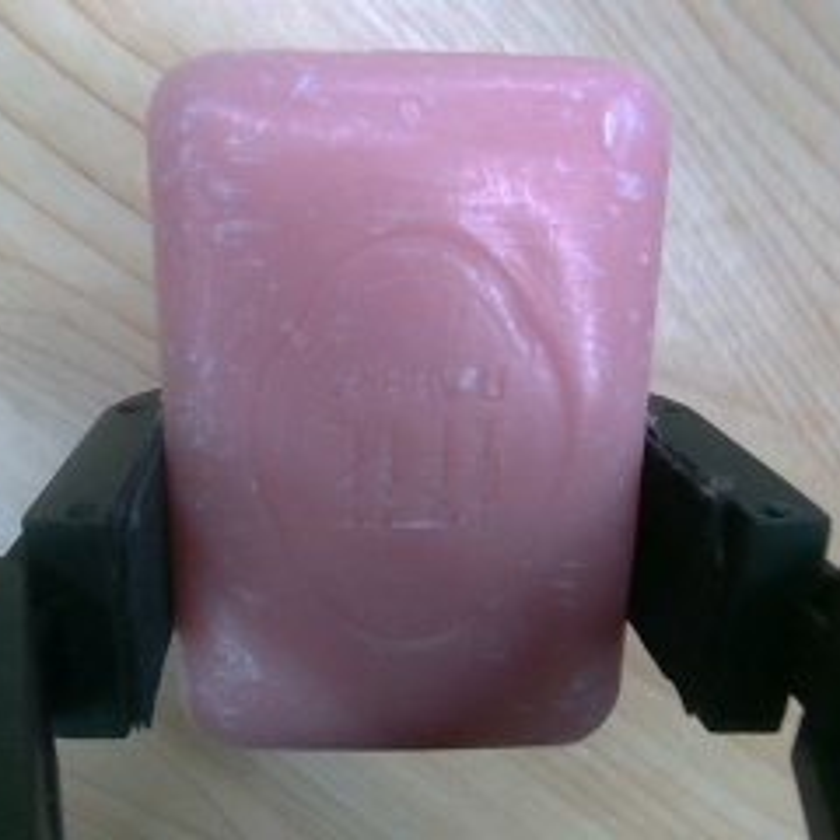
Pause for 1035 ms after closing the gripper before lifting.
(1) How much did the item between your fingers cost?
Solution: Can't tell from the photo.
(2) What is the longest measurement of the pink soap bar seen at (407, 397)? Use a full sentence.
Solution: Along its longest axis, the pink soap bar seen at (407, 397) measures 2.7 inches.
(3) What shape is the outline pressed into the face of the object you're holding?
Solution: An oval outline is pressed into its face, with raised or stamped lettering inside.
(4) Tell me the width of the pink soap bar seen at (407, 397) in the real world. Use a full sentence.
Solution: A gripper closing on the pink soap bar seen at (407, 397) needs an opening of about 1.9 inches.
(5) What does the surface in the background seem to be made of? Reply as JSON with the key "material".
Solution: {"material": "wood"}
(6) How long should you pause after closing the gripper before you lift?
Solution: I should pause for 1035 ms before lifting.
